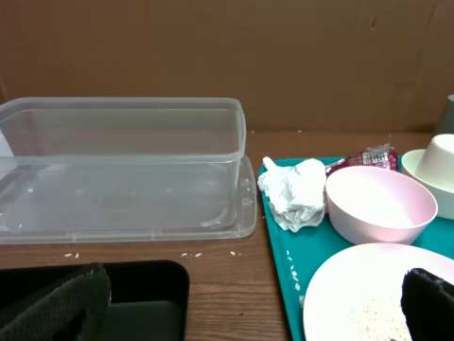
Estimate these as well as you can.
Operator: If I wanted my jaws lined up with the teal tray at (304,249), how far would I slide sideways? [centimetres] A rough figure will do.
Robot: 5 cm to the right
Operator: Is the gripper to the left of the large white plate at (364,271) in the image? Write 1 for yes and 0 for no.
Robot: 1
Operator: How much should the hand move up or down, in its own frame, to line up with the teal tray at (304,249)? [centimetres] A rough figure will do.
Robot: 15 cm down
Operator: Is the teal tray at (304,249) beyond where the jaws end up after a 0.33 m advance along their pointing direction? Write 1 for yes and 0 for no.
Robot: 0
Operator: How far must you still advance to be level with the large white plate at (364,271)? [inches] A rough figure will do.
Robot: 6 in
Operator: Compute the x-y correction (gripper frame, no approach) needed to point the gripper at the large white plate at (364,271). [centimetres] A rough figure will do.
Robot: 10 cm to the right, then 14 cm down
